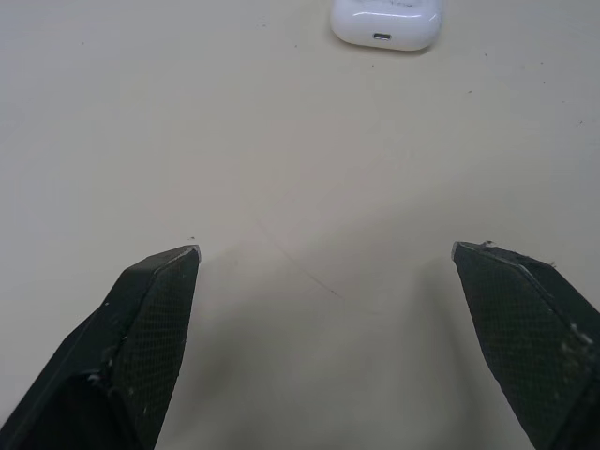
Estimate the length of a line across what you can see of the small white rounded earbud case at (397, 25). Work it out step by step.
Physical size ≈ 4.6 cm
Endpoints: (331, 25), (441, 25)
Apparent size = 441 − 331 = 110 px
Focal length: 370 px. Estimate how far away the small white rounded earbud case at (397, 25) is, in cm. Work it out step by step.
Depth = focal length × physical size ÷ apparent size = 370 × 4.6 ÷ 110 = 15.5 cm
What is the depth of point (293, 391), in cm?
9.7
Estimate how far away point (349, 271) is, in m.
0.113
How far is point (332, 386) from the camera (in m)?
0.098
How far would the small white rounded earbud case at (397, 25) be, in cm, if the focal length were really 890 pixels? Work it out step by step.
Depth = focal length × physical size ÷ apparent size = 890 × 4.6 ÷ 110 = 37.2 cm
